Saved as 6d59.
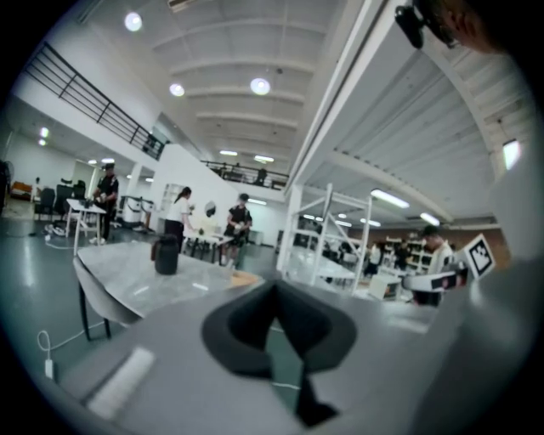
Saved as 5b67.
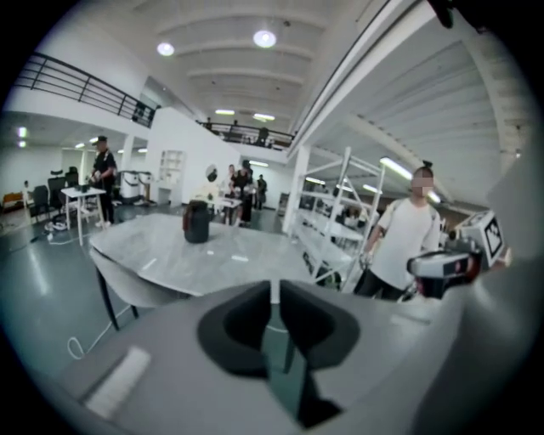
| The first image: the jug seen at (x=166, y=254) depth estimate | 0.55 meters. |
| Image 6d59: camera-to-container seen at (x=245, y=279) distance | 0.79 meters. |
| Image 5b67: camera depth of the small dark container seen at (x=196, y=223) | 0.57 meters. |
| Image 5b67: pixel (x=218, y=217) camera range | 3.64 meters. |
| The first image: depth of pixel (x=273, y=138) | 6.57 meters. |
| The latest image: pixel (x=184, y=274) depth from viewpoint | 0.38 meters. |
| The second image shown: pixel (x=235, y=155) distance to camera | 3.85 meters. |
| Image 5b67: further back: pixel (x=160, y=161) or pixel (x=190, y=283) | Pixel (x=160, y=161). |
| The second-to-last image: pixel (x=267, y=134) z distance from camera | 6.30 meters. |
